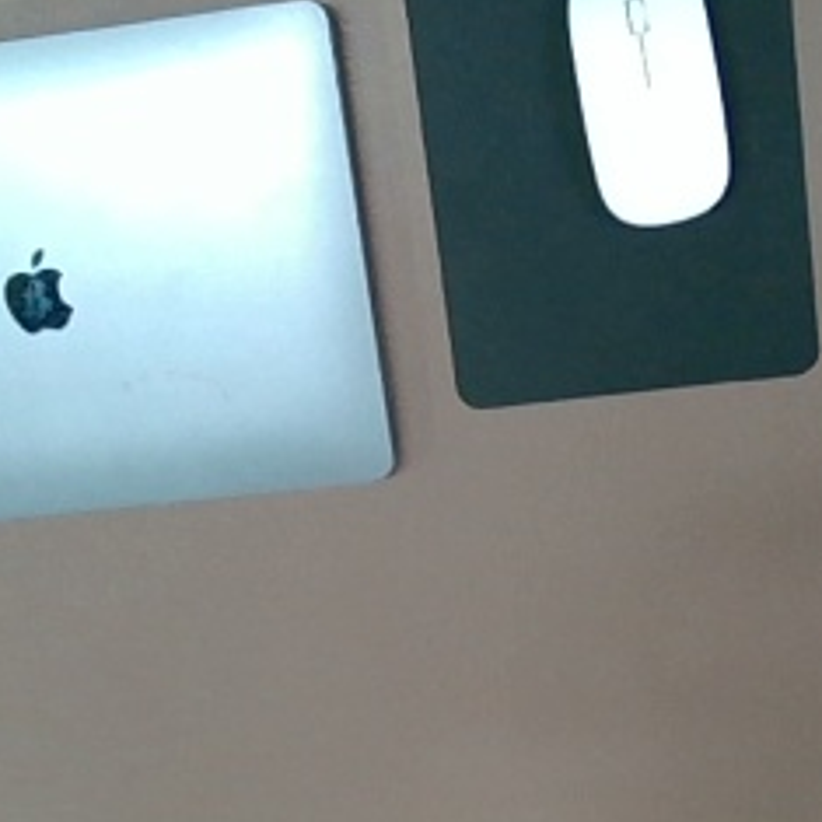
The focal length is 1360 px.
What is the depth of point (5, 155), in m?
0.601
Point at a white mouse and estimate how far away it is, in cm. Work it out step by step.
Pixel: (645, 47)
Opposite edges: (583, 99), (714, 76)
Size in the image = √((714 − 583)² + (99 − 76)²) = 133 px
Actual size ≈ 5.6 cm
Distance = focal length × actual size ÷ size in the image = 1360 × 5.6 ÷ 133 = 57.3 cm
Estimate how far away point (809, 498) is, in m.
0.627
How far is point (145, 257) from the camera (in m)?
0.608
